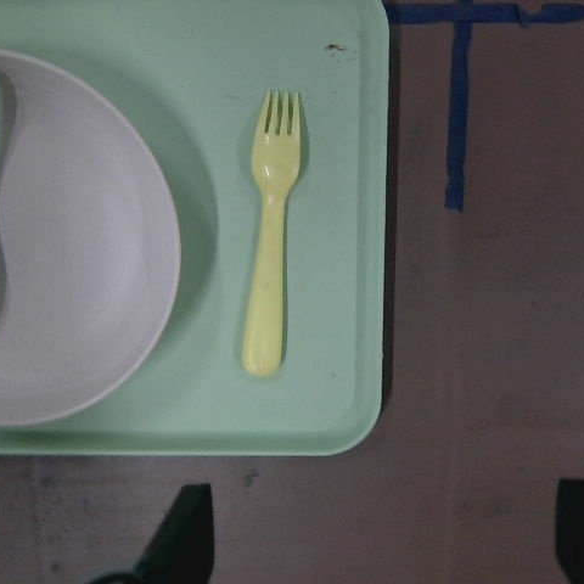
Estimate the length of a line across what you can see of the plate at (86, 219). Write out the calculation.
Physical size ≈ 18.2 cm
Edges: (63, 71), (63, 415)
Apparent size = 415 − 71 = 344 px
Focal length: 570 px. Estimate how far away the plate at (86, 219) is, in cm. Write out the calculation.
Depth = focal length × physical size / apparent size = 570 × 18.2 / 344 = 30.2 cm
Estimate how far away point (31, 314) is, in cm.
32.1
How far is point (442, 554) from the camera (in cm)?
35.1
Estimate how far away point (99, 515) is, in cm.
34.6
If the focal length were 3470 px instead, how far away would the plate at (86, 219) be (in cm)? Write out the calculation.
Depth = focal length × physical size / apparent size = 3470 × 18.2 / 344 = 183.6 cm
